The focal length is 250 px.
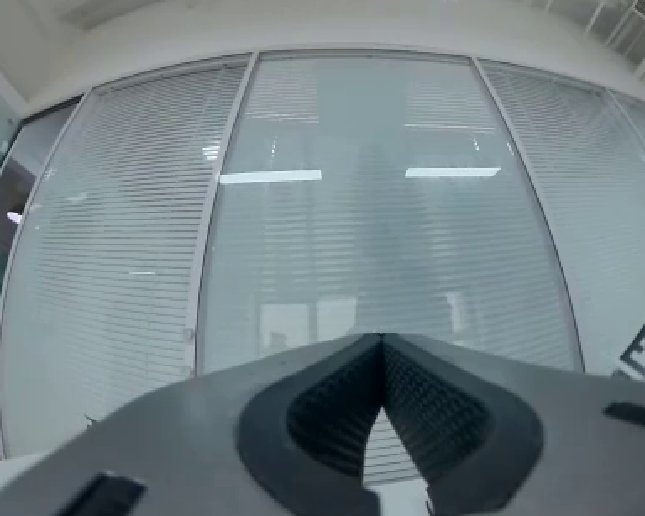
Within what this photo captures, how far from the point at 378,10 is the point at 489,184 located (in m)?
1.326

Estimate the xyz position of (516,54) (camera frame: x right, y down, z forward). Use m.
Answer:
(1.096, -1.151, 0.884)

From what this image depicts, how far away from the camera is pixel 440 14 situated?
1.025 m

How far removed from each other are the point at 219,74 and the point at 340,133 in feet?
2.388

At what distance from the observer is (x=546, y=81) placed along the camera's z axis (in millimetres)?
820

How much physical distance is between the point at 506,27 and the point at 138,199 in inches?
90.69

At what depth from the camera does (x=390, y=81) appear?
0.879 metres

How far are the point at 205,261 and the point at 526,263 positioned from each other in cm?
95.7

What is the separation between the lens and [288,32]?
1.039 m

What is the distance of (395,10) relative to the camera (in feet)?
3.450

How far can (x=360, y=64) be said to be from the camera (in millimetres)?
926

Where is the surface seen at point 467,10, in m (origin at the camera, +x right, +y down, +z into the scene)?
(0.948, -1.693, 1.035)

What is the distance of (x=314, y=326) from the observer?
0.660 metres

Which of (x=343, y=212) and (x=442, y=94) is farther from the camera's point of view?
(x=442, y=94)

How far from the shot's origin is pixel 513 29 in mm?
962

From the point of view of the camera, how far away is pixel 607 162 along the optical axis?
2.183ft

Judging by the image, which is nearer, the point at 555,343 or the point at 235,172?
the point at 555,343

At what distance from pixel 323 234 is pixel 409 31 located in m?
1.266

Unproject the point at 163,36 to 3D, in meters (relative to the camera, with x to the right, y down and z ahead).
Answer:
(-1.139, -1.357, 1.186)

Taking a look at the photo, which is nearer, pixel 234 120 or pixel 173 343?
pixel 173 343

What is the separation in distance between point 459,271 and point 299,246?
45.7cm
